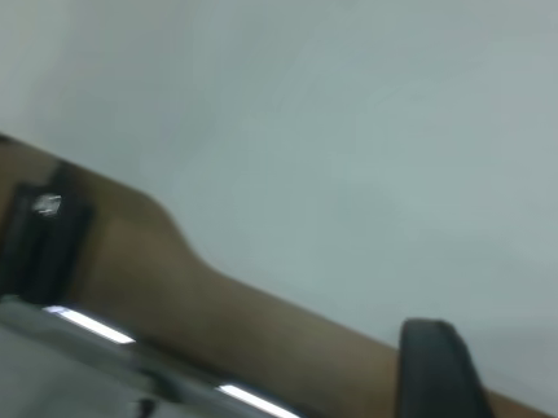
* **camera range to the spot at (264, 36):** 45.7 centimeters.
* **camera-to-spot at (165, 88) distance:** 46.2 centimeters.
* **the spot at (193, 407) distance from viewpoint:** 100.2 centimeters.
